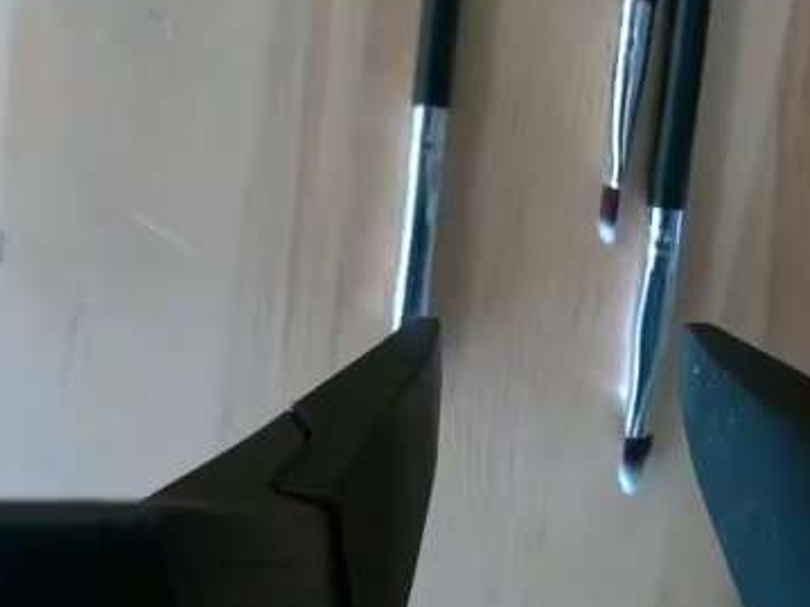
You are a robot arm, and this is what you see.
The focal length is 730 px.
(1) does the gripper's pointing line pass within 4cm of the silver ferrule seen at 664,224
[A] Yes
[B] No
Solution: A
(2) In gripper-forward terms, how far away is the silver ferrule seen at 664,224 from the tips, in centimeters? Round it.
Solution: 2cm.
